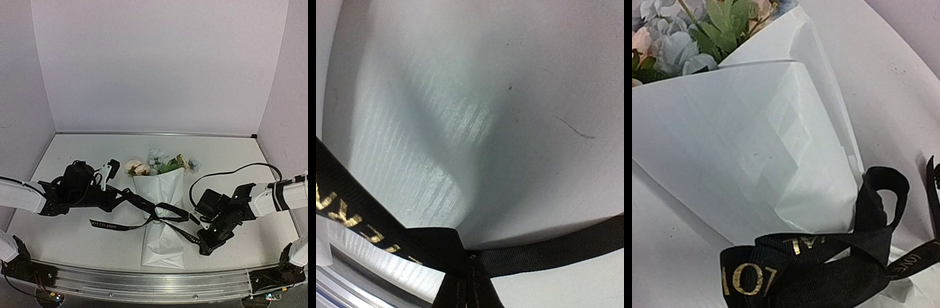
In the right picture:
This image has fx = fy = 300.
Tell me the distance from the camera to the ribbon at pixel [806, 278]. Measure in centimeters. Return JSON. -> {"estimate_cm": 12.2}
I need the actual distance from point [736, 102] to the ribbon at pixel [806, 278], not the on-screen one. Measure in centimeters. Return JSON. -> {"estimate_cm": 9.4}
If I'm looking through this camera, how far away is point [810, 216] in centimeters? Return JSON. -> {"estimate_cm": 16.1}
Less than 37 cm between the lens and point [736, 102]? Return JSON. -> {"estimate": true}
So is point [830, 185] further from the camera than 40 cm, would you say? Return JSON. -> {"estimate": false}
